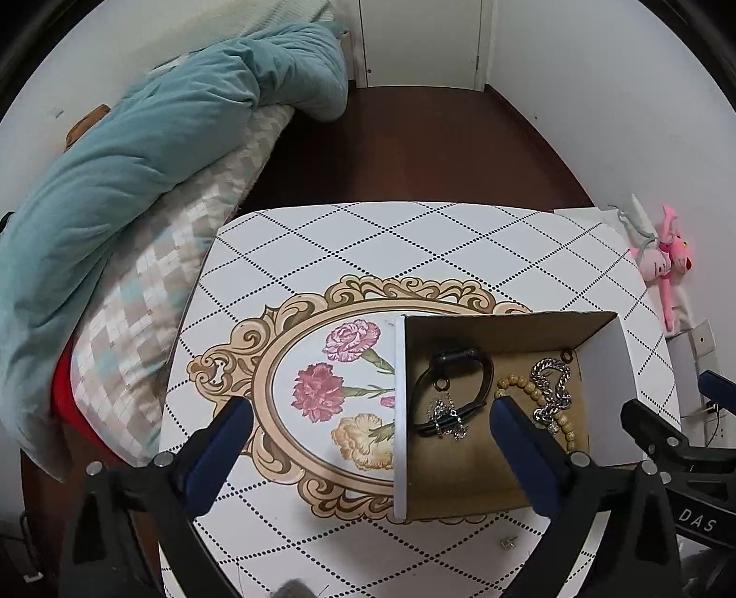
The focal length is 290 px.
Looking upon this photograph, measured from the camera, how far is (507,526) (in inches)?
5.92

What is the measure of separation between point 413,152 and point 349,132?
368 mm

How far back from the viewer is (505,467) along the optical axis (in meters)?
0.176

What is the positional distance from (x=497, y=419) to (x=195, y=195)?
0.447 meters

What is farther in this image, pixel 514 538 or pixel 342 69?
pixel 342 69

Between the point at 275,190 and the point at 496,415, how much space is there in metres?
1.162

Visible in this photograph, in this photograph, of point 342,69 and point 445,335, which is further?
point 342,69

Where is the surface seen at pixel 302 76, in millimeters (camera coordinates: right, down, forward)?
(-159, -542, 532)

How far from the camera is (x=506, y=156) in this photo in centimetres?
113.3

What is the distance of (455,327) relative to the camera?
18.1 centimetres

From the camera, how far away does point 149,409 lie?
228mm

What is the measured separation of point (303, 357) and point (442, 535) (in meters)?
0.186

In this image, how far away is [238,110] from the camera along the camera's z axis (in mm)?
361

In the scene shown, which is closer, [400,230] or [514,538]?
[514,538]

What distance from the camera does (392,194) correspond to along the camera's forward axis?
1002mm

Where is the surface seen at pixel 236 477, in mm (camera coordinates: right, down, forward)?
(-109, 144, 185)

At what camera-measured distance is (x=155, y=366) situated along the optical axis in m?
0.250

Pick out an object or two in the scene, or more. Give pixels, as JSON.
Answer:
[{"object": "teal quilt", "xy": [132, 150]}]
